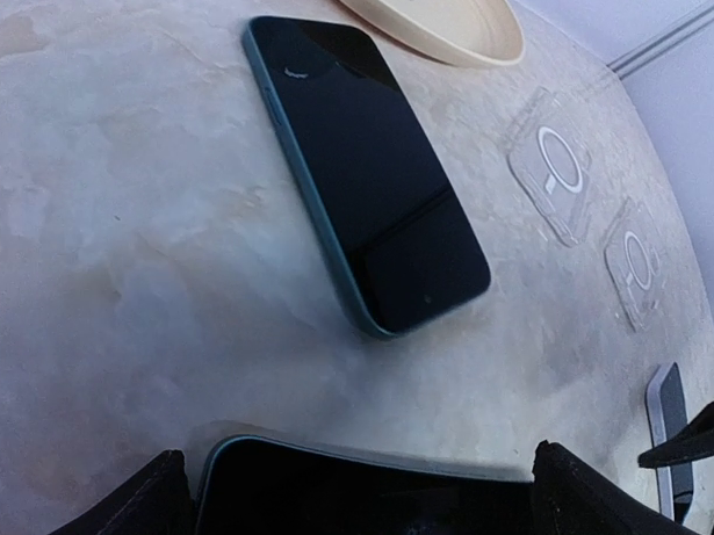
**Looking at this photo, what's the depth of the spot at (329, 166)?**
Approximately 14 cm

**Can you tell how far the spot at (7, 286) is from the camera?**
Approximately 9 cm

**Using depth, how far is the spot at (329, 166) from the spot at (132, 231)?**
Approximately 7 cm

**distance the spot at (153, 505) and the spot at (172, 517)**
Approximately 1 cm

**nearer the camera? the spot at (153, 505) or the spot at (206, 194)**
The spot at (153, 505)

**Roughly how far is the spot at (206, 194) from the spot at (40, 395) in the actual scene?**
Approximately 8 cm

